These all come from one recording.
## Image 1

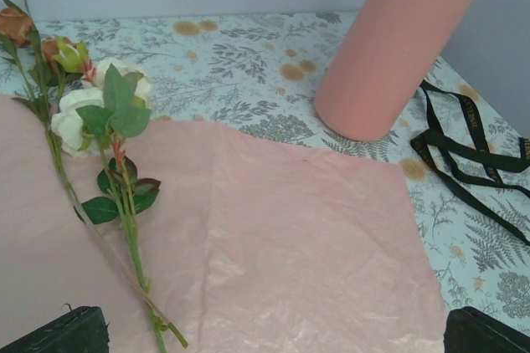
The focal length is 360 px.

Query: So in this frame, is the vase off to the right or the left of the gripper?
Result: right
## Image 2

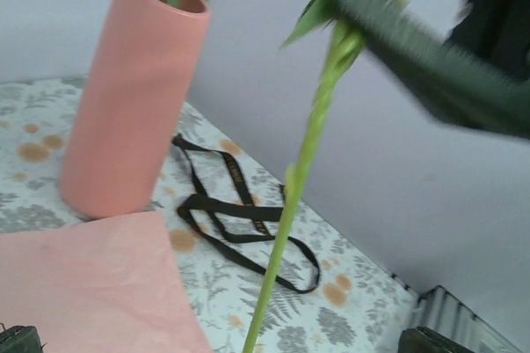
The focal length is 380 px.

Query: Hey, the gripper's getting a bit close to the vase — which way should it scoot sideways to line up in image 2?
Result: left
